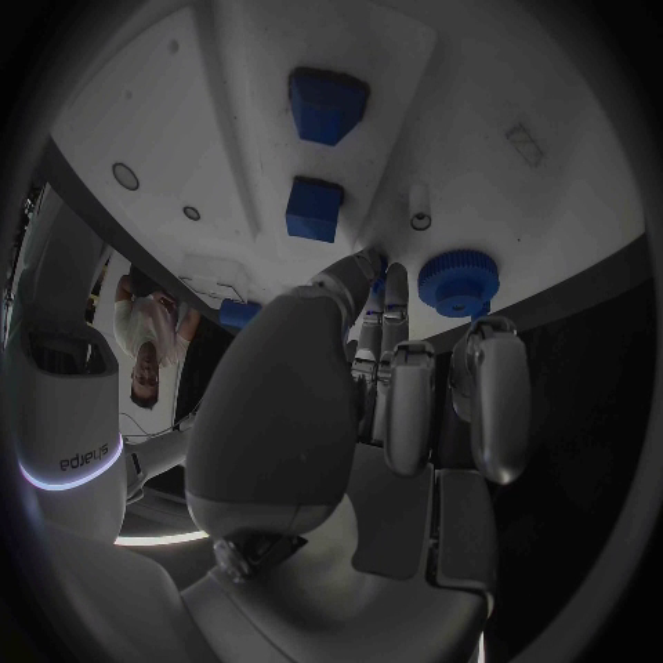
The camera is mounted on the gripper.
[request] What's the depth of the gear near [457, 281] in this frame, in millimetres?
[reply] 104
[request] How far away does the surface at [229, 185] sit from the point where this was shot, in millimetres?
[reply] 74
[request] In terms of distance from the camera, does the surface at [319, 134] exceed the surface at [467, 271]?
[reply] no
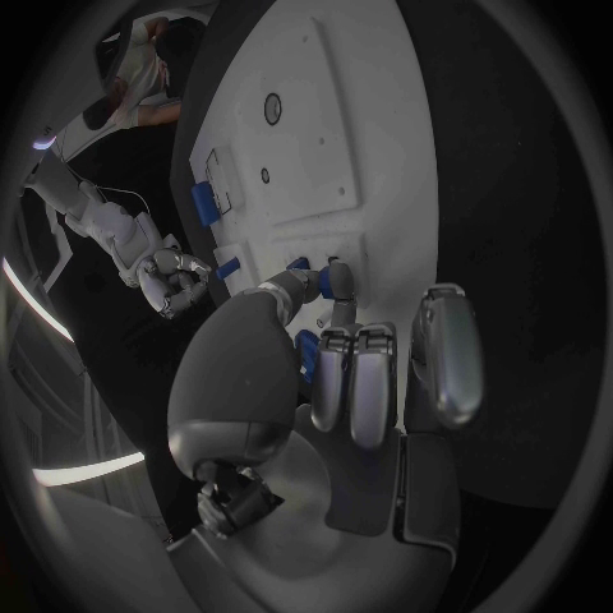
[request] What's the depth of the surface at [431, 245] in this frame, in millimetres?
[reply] 92
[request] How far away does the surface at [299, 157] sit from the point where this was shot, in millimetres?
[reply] 115
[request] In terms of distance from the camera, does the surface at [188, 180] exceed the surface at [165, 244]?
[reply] yes
